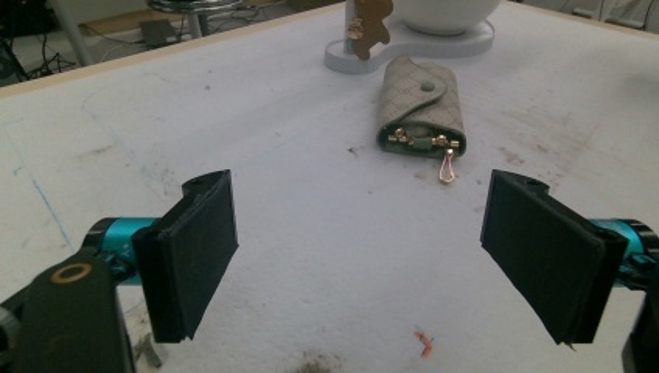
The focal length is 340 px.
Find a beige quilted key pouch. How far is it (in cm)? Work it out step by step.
Position in the image: (420, 120)
Edges: (379, 109), (461, 126)
Size in the image = √((461 − 379)² + (126 − 109)²) = 84 px
True size ≈ 5.9 cm
Depth = focal length × true size / size in the image = 340 × 5.9 / 84 = 23.9 cm
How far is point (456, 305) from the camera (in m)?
0.160
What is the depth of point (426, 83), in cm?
25.4
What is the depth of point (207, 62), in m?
0.348
